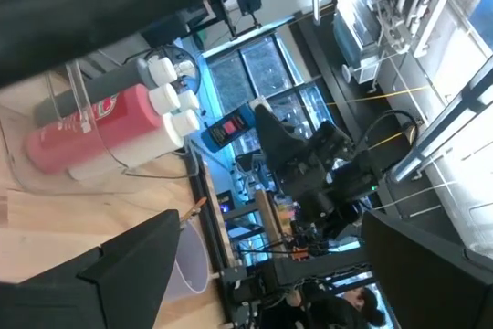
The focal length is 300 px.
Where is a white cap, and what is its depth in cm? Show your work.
Position in the image: (163, 100)
Edges: (158, 87), (169, 112)
Size in pixels = √((169 - 158)² + (112 - 87)²) = 27 px
Real size ≈ 2.6 cm
Distance from the camera = focal length · real size / size in pixels = 300 · 2.6 / 27 = 28.9 cm
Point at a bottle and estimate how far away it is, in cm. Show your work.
Position in the image: (67, 143)
Edges: (31, 159), (175, 94)
Size in pixels = √((175 - 31)² + (159 - 94)²) = 158 px
Real size ≈ 16.9 cm
Distance from the camera = focal length · real size / size in pixels = 300 · 16.9 / 158 = 32.1 cm
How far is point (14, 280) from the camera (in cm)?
25.1
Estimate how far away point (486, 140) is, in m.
3.16
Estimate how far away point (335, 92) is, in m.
4.99
